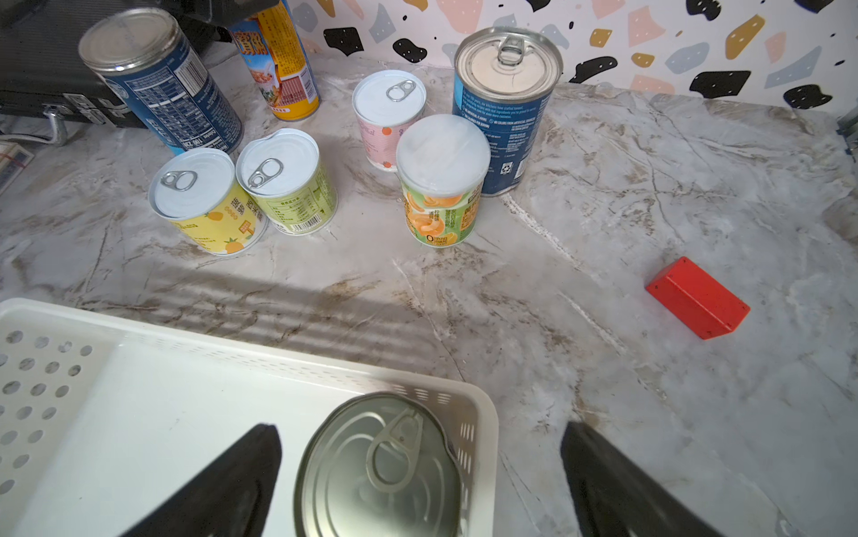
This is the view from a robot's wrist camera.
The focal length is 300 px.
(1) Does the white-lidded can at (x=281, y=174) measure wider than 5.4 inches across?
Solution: No
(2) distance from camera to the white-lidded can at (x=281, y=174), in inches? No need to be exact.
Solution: 11 inches.
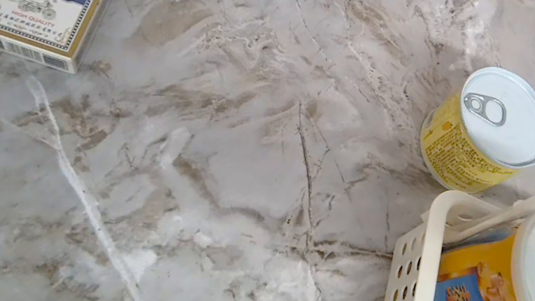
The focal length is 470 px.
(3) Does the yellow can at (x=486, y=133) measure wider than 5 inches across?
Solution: No
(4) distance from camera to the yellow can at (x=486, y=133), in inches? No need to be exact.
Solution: 13 inches.
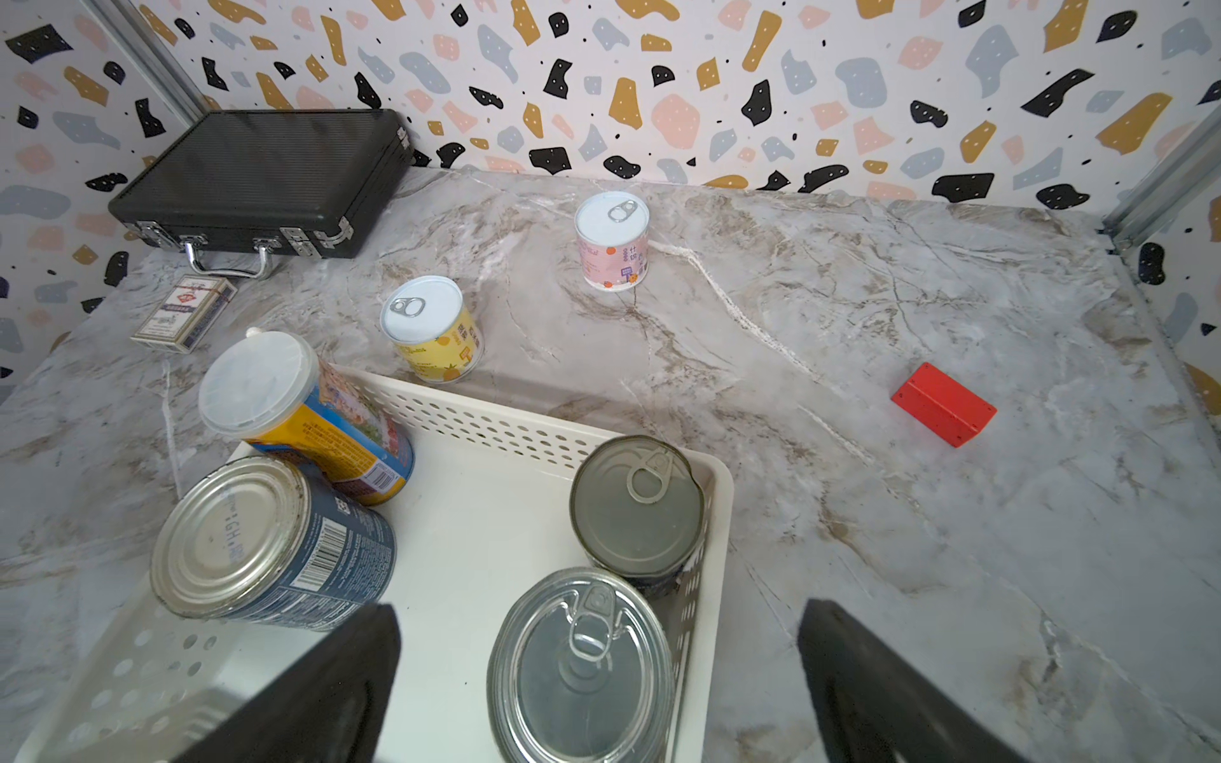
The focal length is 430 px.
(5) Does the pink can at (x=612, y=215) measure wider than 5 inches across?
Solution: No
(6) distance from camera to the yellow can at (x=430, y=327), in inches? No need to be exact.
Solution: 15 inches.
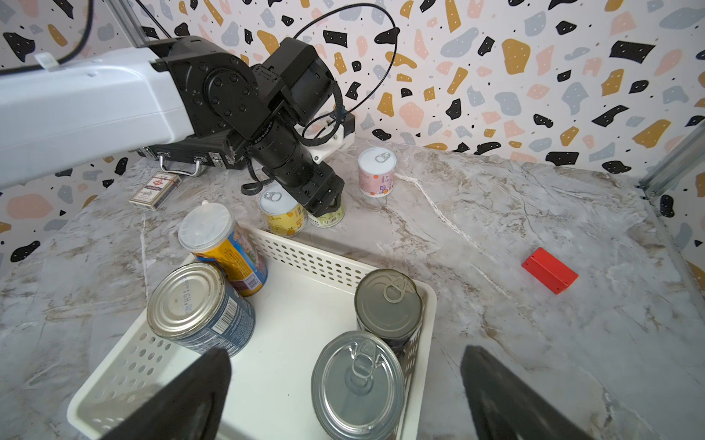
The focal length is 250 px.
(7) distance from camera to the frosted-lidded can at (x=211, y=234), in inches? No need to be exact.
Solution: 12 inches.
